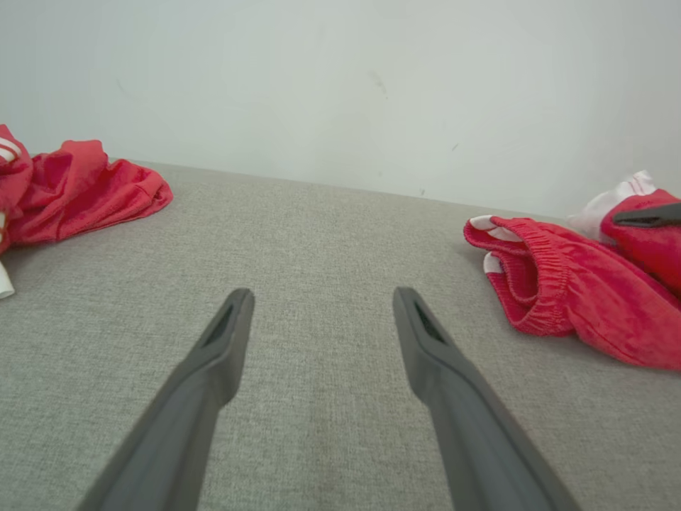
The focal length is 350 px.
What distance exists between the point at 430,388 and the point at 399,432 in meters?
0.10

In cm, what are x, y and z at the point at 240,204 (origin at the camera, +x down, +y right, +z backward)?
(-4.6, -9.0, -31.4)

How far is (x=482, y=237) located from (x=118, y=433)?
9.98 inches

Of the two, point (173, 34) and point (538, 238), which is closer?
point (538, 238)

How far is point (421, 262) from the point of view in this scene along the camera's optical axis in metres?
0.28

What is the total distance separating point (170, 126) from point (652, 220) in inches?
25.29

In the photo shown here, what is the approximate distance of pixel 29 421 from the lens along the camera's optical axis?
13.9 cm

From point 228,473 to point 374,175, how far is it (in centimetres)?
58.9

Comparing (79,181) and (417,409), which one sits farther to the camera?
(79,181)

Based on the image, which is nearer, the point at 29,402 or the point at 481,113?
the point at 29,402

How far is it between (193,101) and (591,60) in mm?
652

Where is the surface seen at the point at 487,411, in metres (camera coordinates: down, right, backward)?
(0.028, 0.026, -0.066)

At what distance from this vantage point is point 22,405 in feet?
0.47

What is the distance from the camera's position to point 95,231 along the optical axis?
9.55 inches

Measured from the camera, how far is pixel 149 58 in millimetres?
521

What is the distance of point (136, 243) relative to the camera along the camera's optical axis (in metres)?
0.24

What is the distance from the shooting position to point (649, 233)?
0.844 ft

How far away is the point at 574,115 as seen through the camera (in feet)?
2.04

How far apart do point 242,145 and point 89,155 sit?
1.309ft

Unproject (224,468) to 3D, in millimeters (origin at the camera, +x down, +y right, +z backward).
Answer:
(86, -47, -141)

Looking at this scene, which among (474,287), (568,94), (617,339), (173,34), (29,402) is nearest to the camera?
(29,402)

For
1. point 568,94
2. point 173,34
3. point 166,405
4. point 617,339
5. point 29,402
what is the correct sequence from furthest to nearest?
1. point 568,94
2. point 173,34
3. point 617,339
4. point 29,402
5. point 166,405

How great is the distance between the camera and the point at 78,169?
8.82 inches
